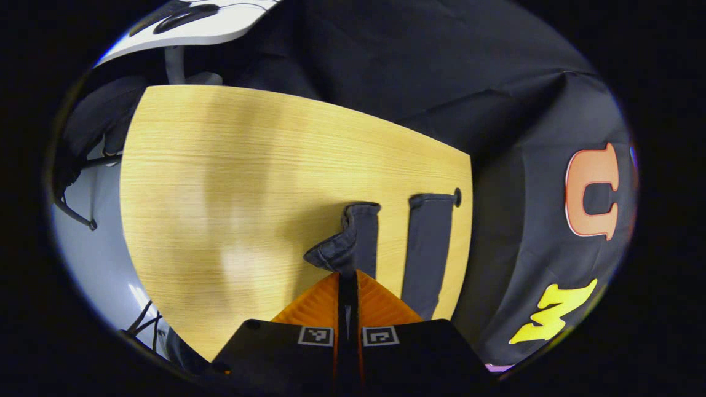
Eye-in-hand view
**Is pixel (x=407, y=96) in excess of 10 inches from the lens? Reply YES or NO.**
YES

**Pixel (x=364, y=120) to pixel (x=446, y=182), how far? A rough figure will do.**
29 centimeters

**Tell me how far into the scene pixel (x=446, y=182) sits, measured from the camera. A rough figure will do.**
45 centimeters

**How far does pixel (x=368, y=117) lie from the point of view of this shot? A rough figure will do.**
30 centimeters

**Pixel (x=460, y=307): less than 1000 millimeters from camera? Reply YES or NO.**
YES

